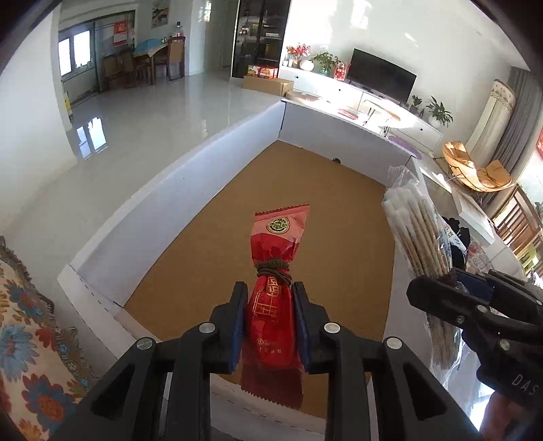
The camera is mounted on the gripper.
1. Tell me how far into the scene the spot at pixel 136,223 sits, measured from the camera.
Estimated at 0.174 m.
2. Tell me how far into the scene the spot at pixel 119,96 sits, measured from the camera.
Estimated at 2.346 m.
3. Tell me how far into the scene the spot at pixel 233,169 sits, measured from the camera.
Estimated at 0.317 m.
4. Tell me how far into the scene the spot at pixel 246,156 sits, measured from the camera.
Estimated at 0.338 m.
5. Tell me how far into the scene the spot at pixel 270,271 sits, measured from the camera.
Estimated at 0.112 m.
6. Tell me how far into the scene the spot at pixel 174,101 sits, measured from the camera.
Estimated at 2.058 m.
